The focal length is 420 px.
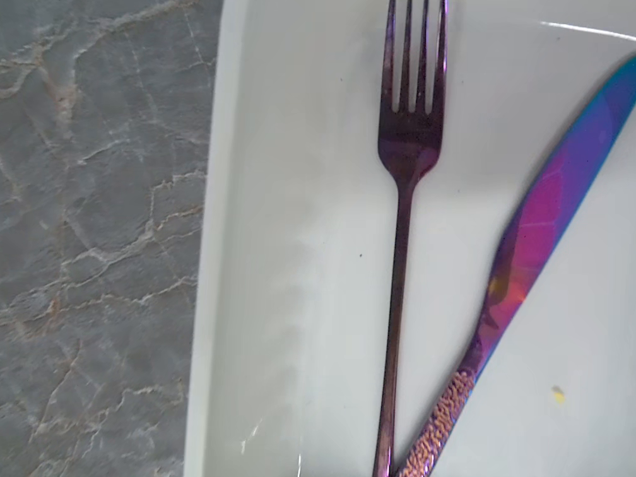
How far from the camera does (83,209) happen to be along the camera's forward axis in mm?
194

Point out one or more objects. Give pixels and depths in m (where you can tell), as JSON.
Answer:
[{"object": "fork", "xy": [397, 278], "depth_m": 0.161}, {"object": "white tub", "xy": [232, 278]}]

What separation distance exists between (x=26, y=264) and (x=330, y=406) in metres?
0.143

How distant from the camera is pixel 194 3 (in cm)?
17.9

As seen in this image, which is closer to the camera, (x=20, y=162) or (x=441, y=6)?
(x=441, y=6)

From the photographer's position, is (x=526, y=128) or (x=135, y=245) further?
(x=135, y=245)

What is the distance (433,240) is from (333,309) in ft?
0.155

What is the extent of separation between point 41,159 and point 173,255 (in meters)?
0.067

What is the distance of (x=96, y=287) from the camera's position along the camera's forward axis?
19.6cm

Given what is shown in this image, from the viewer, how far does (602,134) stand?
140 mm

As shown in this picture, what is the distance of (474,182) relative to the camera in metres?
0.154

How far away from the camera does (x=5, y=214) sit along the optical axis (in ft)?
0.664

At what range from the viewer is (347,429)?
170 mm

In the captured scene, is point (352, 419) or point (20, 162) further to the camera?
point (20, 162)

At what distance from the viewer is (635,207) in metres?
0.141

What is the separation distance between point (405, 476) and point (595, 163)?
5.19 inches

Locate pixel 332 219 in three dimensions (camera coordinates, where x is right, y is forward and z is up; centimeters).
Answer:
(0.7, 16.6, 0.7)

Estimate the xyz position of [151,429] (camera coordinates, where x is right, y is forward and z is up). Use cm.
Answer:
(-7.2, 19.4, -8.0)
